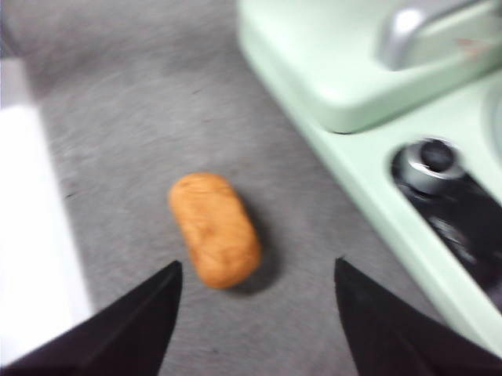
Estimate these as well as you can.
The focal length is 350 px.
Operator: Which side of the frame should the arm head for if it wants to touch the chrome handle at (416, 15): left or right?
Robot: right
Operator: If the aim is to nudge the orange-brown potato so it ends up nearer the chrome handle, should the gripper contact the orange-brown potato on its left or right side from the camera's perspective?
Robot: left
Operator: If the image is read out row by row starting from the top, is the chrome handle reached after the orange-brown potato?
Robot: no
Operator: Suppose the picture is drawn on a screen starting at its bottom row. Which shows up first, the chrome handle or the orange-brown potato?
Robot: the orange-brown potato
